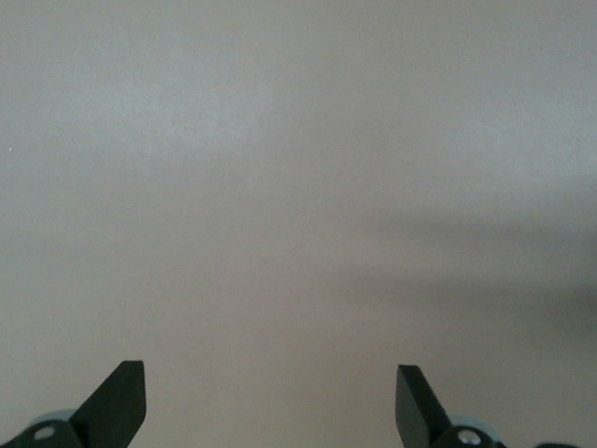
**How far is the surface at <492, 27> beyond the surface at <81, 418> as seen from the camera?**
Just about 456 mm.

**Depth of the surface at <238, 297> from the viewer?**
Looks like 629 mm.

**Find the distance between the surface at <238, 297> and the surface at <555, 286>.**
Estimated: 463 mm.

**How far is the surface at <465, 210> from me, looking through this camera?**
Looks like 606 mm.

